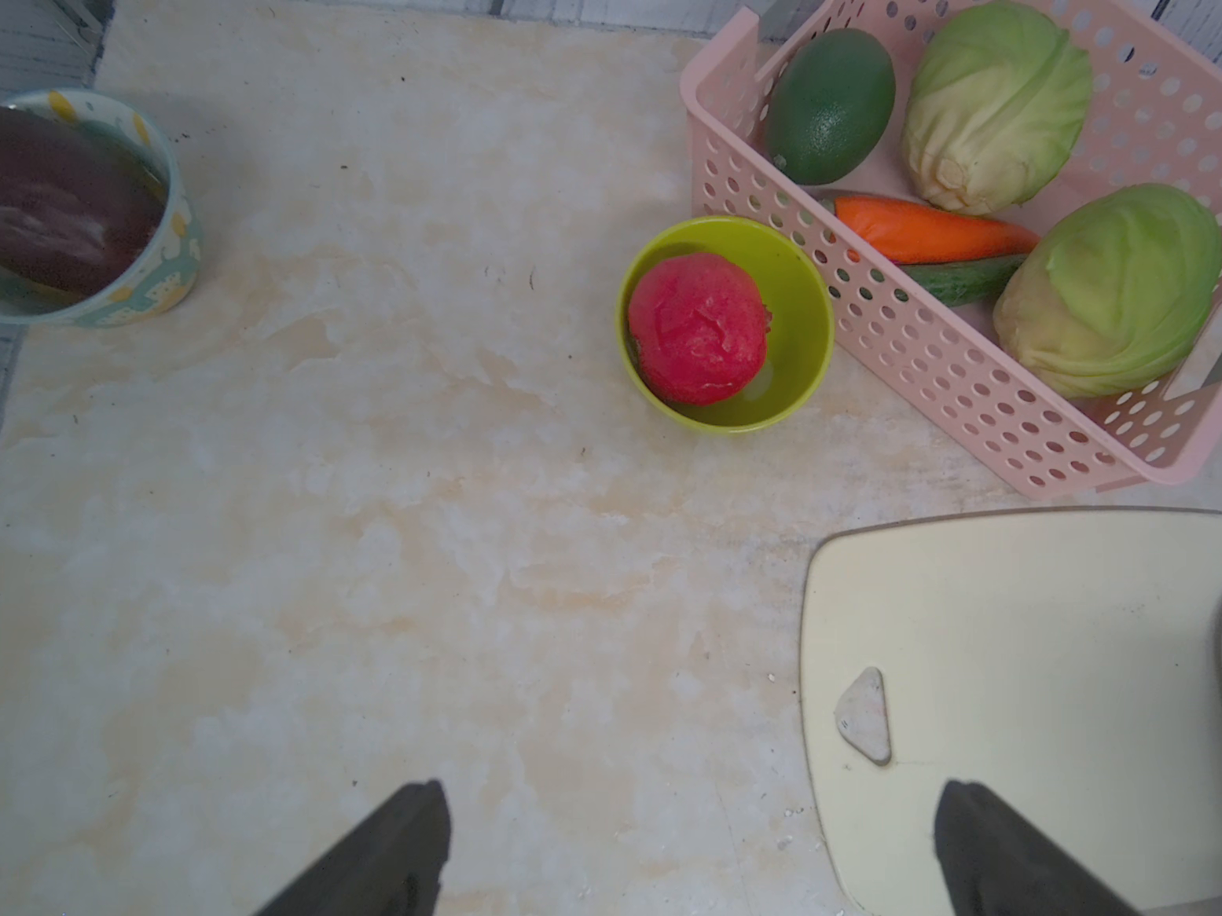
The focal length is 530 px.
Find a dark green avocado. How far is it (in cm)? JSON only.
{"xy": [830, 107], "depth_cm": 29.0}
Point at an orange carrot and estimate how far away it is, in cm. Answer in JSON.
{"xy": [932, 229], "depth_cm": 29.9}
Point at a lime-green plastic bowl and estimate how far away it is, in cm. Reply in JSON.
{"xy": [802, 342], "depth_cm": 28.1}
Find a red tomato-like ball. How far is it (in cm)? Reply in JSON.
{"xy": [696, 338], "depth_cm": 24.6}
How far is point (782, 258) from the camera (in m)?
0.27
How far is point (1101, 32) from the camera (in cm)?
28.3
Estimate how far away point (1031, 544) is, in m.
0.30
